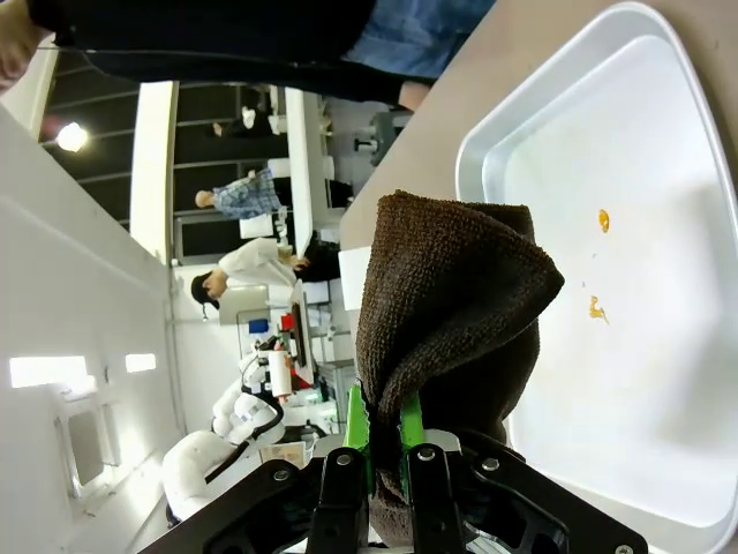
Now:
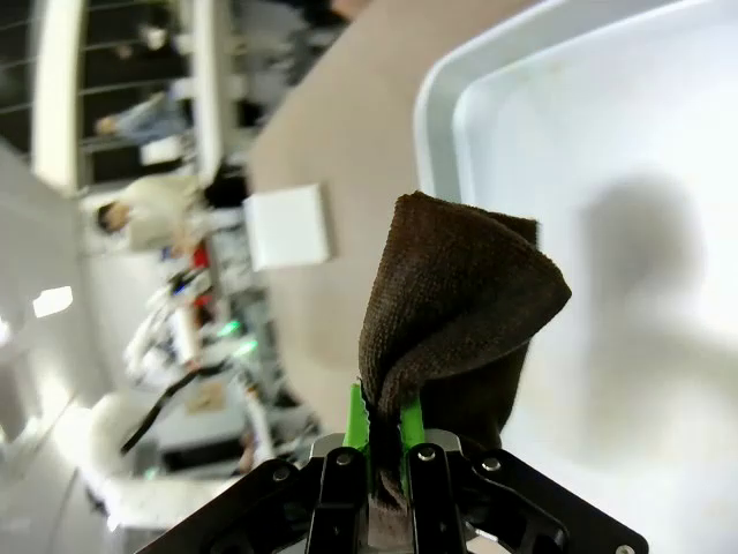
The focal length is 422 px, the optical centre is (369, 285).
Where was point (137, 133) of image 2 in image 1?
[234, 208]
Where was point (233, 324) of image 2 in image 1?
[315, 391]
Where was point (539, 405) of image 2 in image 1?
[547, 377]
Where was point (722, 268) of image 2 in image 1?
[638, 237]
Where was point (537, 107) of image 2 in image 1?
[527, 160]
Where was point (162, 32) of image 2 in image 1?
[253, 112]
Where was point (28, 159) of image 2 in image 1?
[126, 226]
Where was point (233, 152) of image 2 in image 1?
[323, 228]
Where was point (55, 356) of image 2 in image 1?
[141, 409]
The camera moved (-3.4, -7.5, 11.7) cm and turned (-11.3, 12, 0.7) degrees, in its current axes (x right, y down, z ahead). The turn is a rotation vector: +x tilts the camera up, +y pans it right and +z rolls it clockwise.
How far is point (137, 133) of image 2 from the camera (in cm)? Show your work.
In image 1: (234, 208)
Lens distortion: too large to triangulate
Depth: about 330.1 cm
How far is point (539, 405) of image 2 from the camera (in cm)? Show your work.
In image 1: (547, 377)
Lens distortion: too large to triangulate
Depth: about 26.7 cm
